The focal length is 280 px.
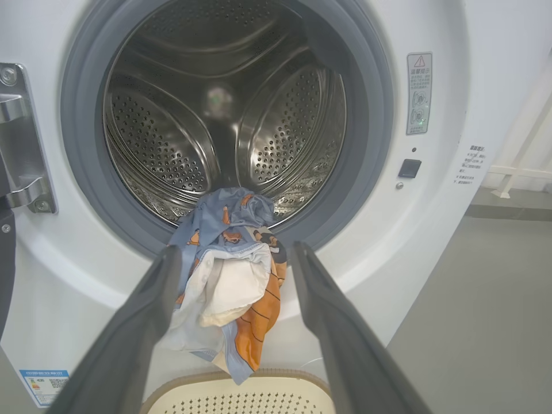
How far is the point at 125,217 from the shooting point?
0.916 feet

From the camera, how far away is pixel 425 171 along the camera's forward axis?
0.33 metres

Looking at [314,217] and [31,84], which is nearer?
[31,84]

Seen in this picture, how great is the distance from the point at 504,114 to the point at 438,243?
0.530 feet

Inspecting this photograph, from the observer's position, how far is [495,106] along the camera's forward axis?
0.29 m

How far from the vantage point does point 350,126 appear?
0.32 m

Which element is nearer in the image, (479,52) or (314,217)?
(479,52)

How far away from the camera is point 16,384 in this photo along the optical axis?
0.37 meters

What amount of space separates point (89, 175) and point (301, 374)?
386 mm

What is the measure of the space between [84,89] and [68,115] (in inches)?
1.03

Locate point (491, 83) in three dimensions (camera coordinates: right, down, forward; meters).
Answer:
(0.203, -0.117, 0.279)

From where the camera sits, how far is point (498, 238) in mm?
1162

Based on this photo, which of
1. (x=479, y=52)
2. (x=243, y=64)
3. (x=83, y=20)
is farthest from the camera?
(x=243, y=64)

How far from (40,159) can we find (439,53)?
37.6cm

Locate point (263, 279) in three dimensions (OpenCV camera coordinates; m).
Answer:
(-0.016, 0.084, 0.327)

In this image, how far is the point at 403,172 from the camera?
0.33 metres

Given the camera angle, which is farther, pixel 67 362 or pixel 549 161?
pixel 549 161

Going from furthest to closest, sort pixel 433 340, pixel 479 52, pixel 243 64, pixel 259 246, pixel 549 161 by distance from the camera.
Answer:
pixel 549 161
pixel 433 340
pixel 243 64
pixel 259 246
pixel 479 52

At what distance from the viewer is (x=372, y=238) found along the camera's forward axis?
37.1 cm

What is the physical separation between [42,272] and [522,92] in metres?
0.52

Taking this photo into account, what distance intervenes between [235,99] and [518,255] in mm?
1158

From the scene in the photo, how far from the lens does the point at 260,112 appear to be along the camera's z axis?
1.843ft

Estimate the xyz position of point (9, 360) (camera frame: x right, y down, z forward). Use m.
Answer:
(-0.353, 0.206, 0.327)
